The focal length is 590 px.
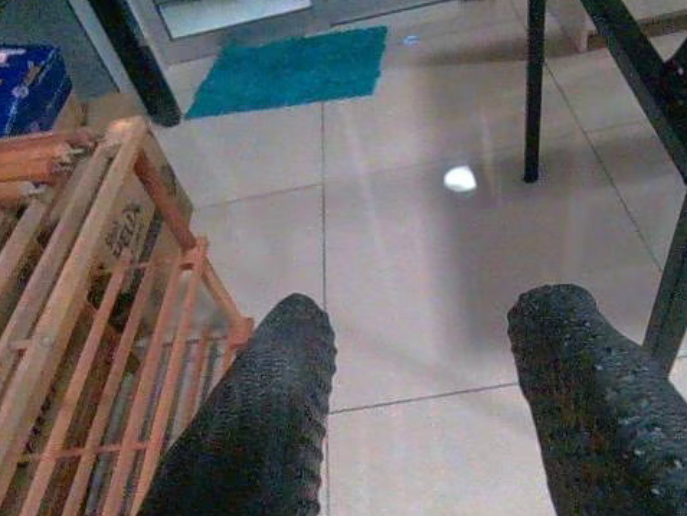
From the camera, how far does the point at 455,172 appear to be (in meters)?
1.091

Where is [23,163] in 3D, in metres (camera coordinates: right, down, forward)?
(-0.317, -0.093, 0.598)

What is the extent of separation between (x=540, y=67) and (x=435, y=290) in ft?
1.227

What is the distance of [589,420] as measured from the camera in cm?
6.6

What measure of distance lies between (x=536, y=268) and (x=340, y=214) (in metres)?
0.370

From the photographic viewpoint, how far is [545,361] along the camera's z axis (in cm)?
8.0

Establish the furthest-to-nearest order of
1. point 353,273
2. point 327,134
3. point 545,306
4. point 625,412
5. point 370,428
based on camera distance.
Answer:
1. point 327,134
2. point 353,273
3. point 370,428
4. point 545,306
5. point 625,412

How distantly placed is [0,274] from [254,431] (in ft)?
1.790

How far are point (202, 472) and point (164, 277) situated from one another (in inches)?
30.21

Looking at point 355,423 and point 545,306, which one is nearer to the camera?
point 545,306

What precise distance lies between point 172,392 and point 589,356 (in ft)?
1.973

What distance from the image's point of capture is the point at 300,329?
89 millimetres

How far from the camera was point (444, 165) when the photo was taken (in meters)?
1.110

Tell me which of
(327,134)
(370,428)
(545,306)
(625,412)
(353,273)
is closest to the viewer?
(625,412)

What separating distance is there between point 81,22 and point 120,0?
10.9 cm

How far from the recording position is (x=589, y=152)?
3.460 feet

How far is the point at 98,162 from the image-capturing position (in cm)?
61.2

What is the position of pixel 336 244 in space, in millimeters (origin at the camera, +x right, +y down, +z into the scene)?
(-13, -24, 1040)

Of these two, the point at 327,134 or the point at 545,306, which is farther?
the point at 327,134

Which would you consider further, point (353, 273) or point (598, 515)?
point (353, 273)

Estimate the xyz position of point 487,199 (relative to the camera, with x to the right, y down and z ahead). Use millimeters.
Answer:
(255, -104, 1028)

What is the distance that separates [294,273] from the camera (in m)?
1.020

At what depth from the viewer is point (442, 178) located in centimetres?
108.8
